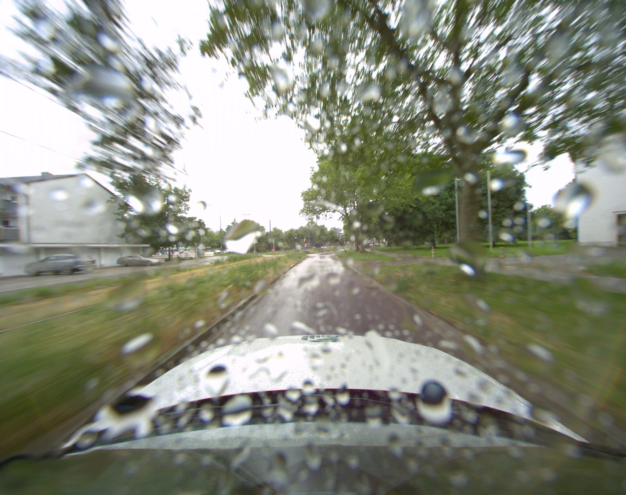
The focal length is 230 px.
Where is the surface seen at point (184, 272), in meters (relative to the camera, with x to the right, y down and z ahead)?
(-9.78, 1.88, 17.18)

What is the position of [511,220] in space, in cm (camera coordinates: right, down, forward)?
(2161, -285, 2605)

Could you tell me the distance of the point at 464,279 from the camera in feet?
24.4

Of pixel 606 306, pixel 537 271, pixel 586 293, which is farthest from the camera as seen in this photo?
pixel 537 271

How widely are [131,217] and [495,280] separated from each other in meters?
43.1

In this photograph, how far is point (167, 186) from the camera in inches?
166

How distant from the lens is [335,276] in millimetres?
11901

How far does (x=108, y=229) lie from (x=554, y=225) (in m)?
88.1

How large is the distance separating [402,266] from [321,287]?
23.1 ft

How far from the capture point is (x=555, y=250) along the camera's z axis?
18.0 meters

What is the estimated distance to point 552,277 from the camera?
25.9ft

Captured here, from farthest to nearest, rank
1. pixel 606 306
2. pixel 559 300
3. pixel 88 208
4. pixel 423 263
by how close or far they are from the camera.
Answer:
pixel 88 208 > pixel 423 263 > pixel 559 300 > pixel 606 306

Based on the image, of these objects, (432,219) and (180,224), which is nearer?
(432,219)

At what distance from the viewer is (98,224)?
31.7m

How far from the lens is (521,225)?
26729 millimetres

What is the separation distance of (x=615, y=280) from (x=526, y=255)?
12563 millimetres

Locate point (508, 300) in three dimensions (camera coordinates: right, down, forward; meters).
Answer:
(4.25, 1.20, 5.20)

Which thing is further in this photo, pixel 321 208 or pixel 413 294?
pixel 321 208

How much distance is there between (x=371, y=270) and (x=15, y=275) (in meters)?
27.8

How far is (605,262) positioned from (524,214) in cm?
2106

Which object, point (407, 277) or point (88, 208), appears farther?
point (88, 208)

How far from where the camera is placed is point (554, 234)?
62215mm

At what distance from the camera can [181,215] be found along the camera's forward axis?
41.2 metres
